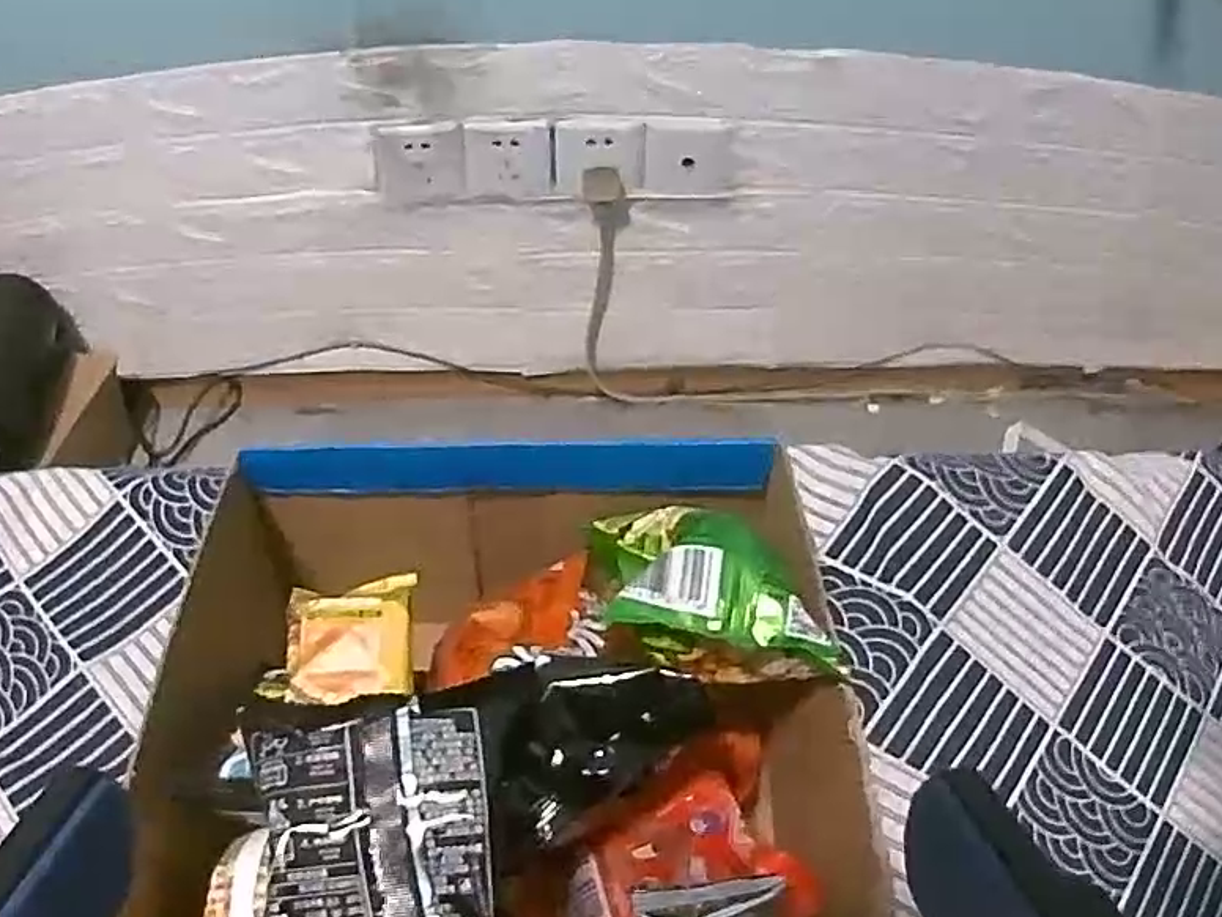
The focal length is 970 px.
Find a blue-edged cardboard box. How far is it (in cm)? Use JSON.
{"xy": [507, 470], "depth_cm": 39.1}
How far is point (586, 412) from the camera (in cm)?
107.5
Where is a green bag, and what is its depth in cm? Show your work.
Pixel: (704, 596)
Opposite edges: (716, 511), (716, 678)
Apparent size = 678 − 511 = 167 px
Physical size ≈ 5.6 cm
Depth = focal length × physical size / apparent size = 970 × 5.6 / 167 = 32.5 cm
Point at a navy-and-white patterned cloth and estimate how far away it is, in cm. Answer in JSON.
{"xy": [1184, 698], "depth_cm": 40.2}
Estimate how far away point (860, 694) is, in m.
0.41
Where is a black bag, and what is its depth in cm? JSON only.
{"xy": [389, 879], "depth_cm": 23.9}
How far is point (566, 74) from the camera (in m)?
0.82
